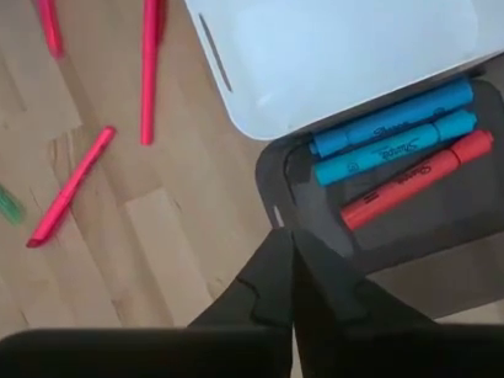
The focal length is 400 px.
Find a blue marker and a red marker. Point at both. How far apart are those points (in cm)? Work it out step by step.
Blue marker: pixel (450, 96), depth ≈ 28.9 cm
Red marker: pixel (475, 145), depth ≈ 28.9 cm
Offset across the image ≈ 4.0 cm
Depth offset = 28.9 − 28.9 = 0.0 cm
Total distance = √(offset across the image² + depth offset²) = √(4.0² + 0.0²) = 4.0 cm
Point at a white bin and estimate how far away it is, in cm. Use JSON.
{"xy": [327, 27], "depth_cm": 31.4}
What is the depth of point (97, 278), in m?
0.368
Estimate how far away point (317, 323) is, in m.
0.074
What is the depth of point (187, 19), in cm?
33.0
